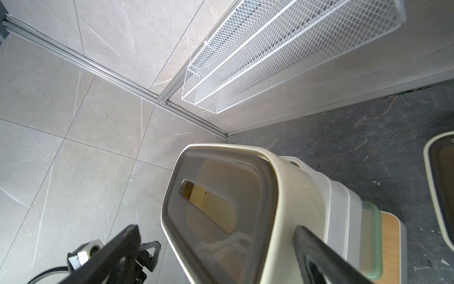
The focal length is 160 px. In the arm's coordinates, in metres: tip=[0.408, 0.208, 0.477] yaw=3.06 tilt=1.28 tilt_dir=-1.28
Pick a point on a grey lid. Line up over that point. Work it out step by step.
Grey lid: at (235, 229)
Where the gripper would land: (248, 237)
Error right in the image ≈ -0.015 m
Error up in the image ≈ 0.007 m
Image right, in the arm's axes = (cos(yaw), sin(yaw)) = (cos(3.06), sin(3.06)) = (-0.997, 0.082)
Image up, in the arm's axes = (-sin(yaw), cos(yaw)) = (-0.082, -0.997)
Move = error right × image right + error up × image up = -0.015 × (-0.997, 0.082) + 0.007 × (-0.082, -0.997) = (0.014, -0.008) m
New position = tip + move = (0.408, 0.208) + (0.014, -0.008) = (0.422, 0.200) m
Distance to move = √(0.014² + (-0.008)²) = 0.016 m
Lined up before the move (within 0.02 m)? 0.016 < 0.02, so yes
